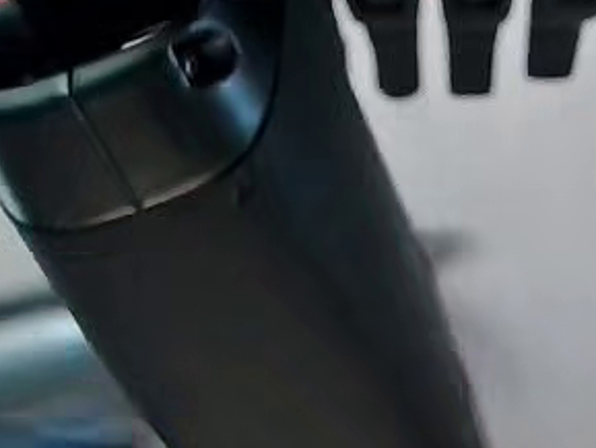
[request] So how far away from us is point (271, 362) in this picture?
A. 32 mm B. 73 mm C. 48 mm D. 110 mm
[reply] B
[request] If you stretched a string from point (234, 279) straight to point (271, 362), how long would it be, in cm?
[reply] 1.2 cm.
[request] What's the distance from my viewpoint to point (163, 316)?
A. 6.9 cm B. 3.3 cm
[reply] A
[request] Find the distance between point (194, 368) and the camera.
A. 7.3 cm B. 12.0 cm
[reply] A
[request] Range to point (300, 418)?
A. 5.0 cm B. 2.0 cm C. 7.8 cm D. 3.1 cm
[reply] C
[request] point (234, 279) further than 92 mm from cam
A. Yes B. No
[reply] B
